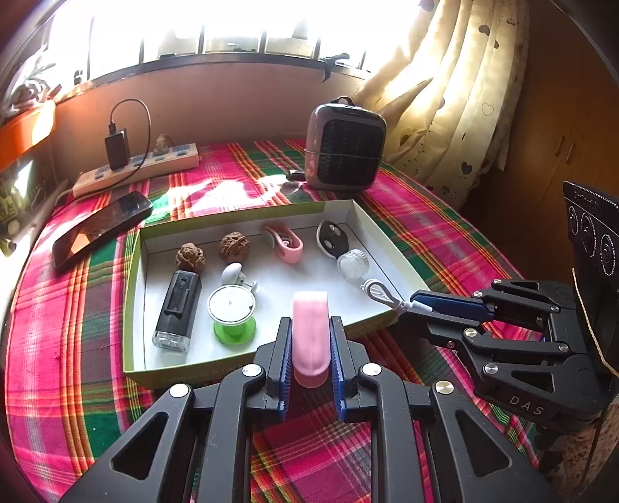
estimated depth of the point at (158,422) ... 5 centimetres
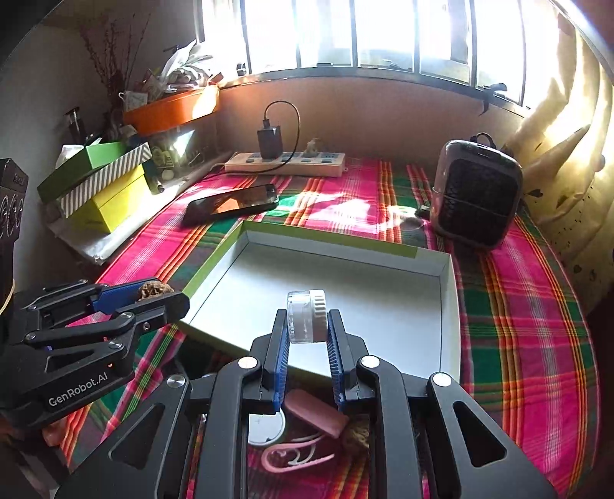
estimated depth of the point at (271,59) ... 44 centimetres
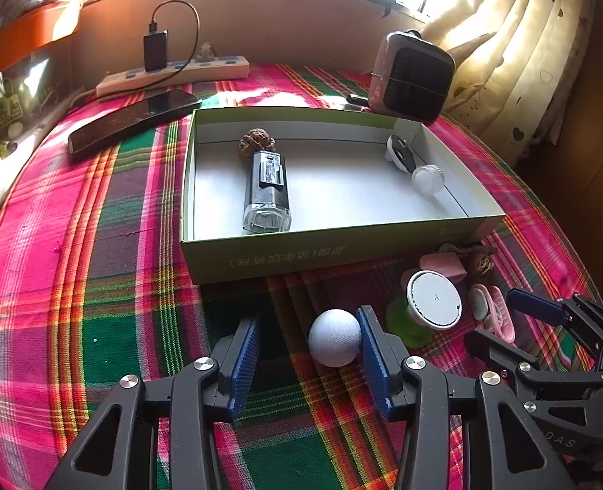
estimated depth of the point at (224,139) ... 21 centimetres
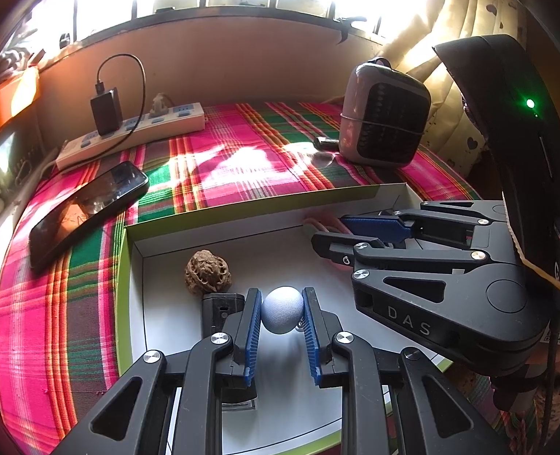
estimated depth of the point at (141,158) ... 24 centimetres
